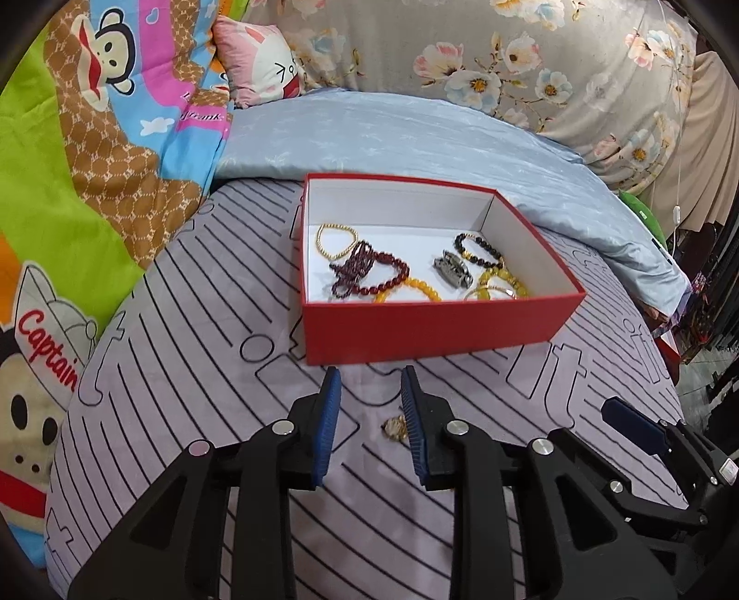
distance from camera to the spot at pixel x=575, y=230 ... 15.3 inches.
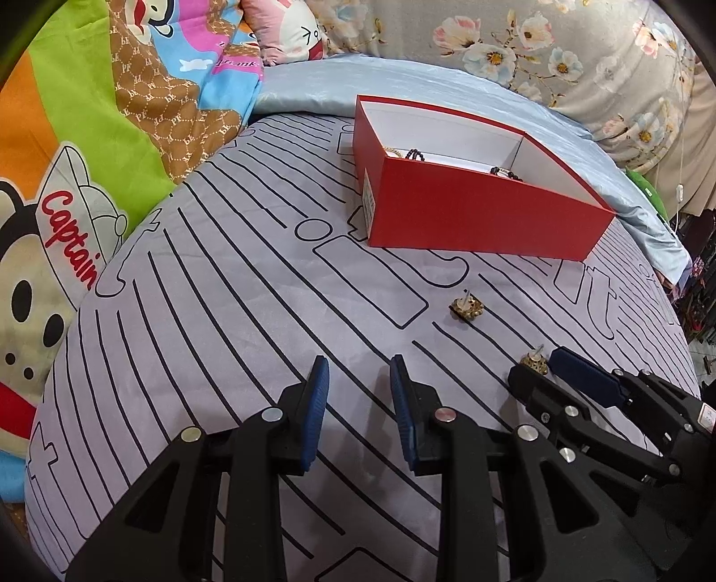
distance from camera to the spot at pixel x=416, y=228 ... 6.8 inches.
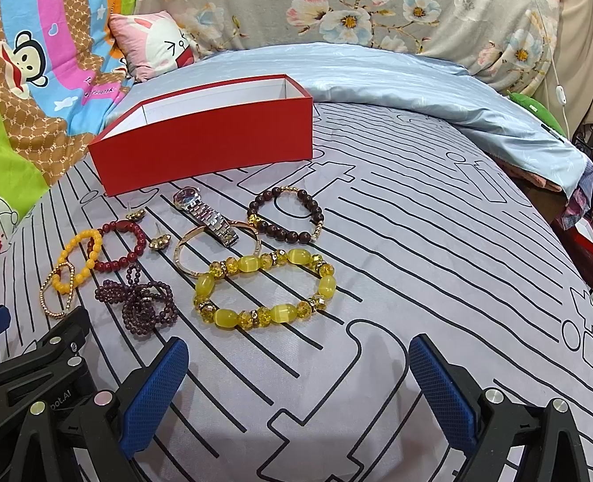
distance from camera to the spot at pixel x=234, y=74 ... 22.5 inches.
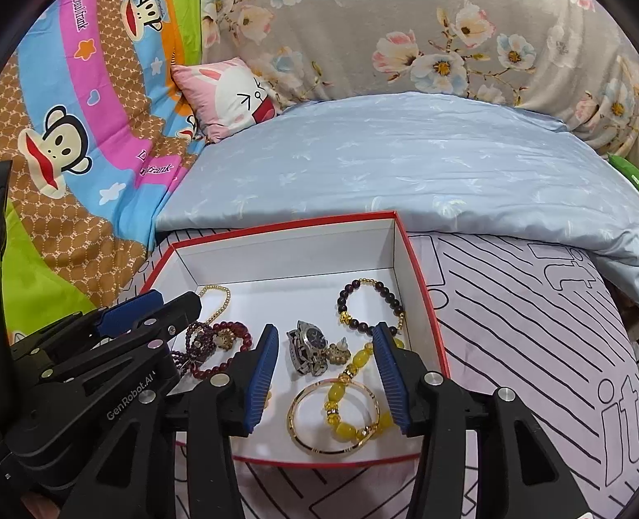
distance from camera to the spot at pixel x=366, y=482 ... 4.4 inches.
